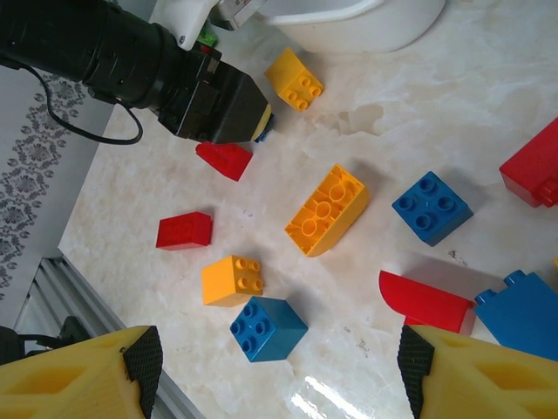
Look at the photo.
Query: What is the forward (approach-axis) distance from the jaw tips to the blue square brick at (431, 209)? Roughly is fine. Use a full sentence.
Result: The axial distance from the jaws to the blue square brick at (431, 209) is 112 millimeters.
Query: Test item: indicate whether the orange lego at (340, 200) is located left or right of the gripper. Tell me briefly.
Result: The orange lego at (340, 200) lies to the gripper's right.
Query: right of the claw: the blue square brick at (431, 209)?
Result: Yes
